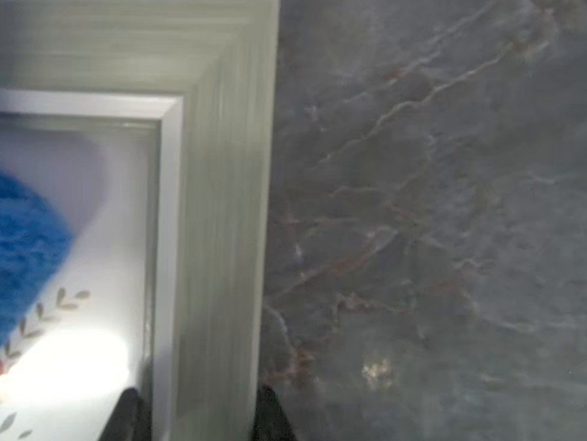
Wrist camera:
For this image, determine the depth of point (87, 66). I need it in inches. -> 2.9
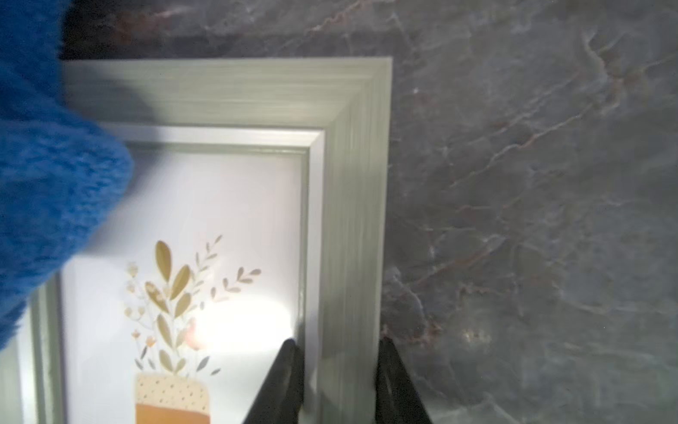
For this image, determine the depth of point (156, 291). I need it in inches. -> 4.0
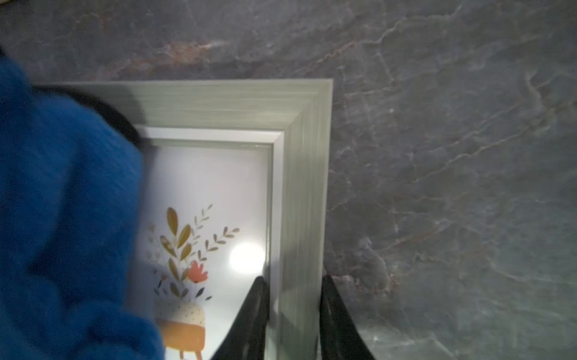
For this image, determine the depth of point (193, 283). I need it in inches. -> 4.0
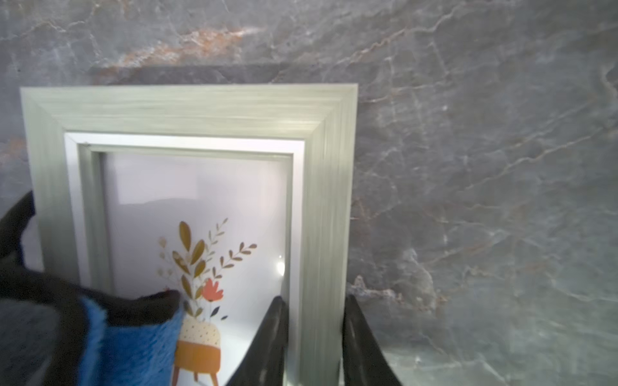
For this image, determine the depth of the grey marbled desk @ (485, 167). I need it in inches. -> 3.3
